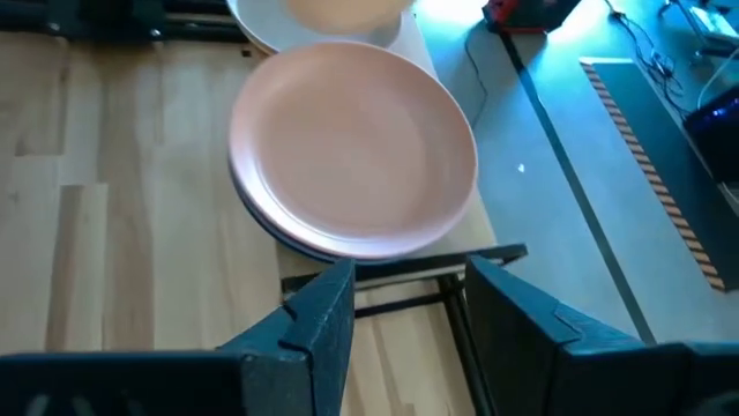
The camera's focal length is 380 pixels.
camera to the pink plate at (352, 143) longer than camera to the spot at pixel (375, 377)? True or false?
False.
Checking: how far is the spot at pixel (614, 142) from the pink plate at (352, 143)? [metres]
roughly 2.327m
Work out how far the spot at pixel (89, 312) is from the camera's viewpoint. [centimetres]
It's 36.1cm away.
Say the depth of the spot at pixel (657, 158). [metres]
About 2.201m.
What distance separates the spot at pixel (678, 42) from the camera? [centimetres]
Roughly 288.7cm from the viewpoint.
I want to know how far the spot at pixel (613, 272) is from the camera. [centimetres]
Approximately 173.4cm.
